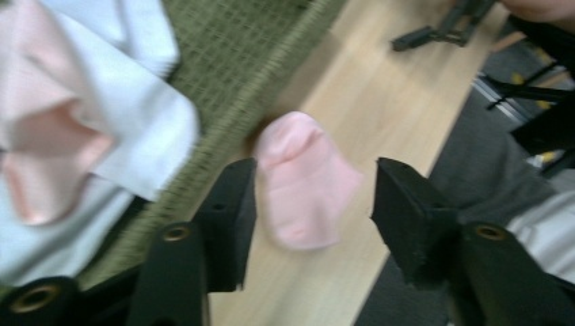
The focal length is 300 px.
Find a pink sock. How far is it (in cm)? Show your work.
Pixel: (305, 179)
Endpoints: (301, 113), (319, 248)
Size in the image = √((319 − 301)² + (248 − 113)²) = 136 px
Physical size ≈ 12.0 cm
Depth = focal length × physical size ÷ size in the image = 300 × 12.0 ÷ 136 = 26.5 cm
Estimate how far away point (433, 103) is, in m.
0.326
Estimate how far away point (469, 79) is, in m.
0.350
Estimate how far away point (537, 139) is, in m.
0.487
